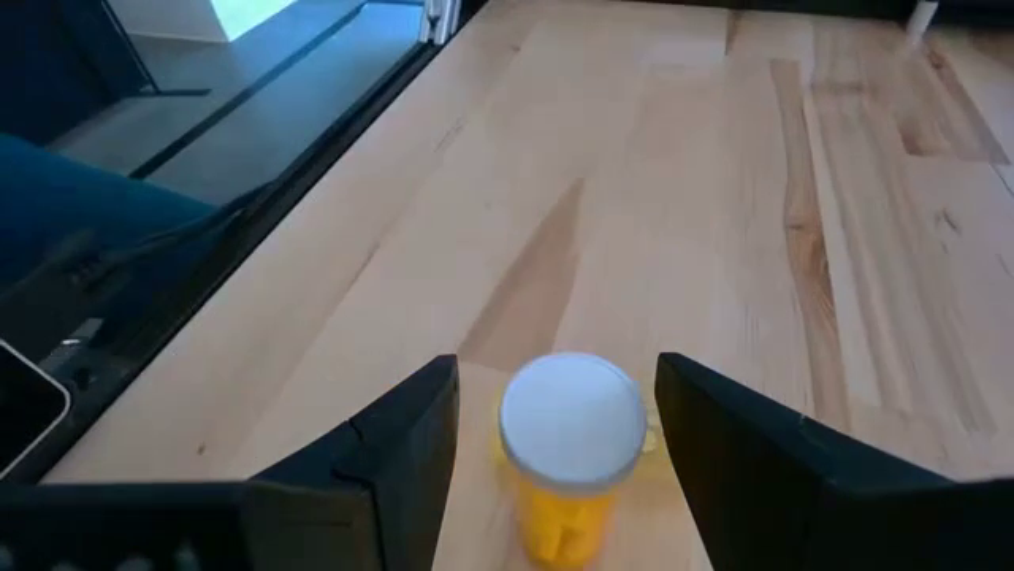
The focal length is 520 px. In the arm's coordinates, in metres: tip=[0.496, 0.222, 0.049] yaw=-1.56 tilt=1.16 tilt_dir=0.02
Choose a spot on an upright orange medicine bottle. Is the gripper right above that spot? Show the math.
Upright orange medicine bottle: pixel (567, 452)
Where the gripper would land: (566, 373)
Offset right in the image ≈ -0.001 m
Offset up in the image ≈ -0.022 m
Image right, in the arm's axes = (cos(yaw), sin(yaw)) = (cos(-1.56), sin(-1.56)) = (0.011, -1.000)
Image up, in the arm's axes = (-sin(yaw), cos(yaw)) = (1.000, 0.011)
Move = offset right * image right + offset up * image up = -0.001 * (0.011, -1.000) + (-0.022) * (1.000, 0.011) = (-0.022, 0.001) m
Goal = tip + move = (0.496, 0.222) + (-0.022, 0.001) = (0.474, 0.223) m
Distance to move = sqrt((-0.022)^2 + 0.001^2) = 0.022 m
Lined up (within 0.02 m)? 0.022 >= 0.02, so no
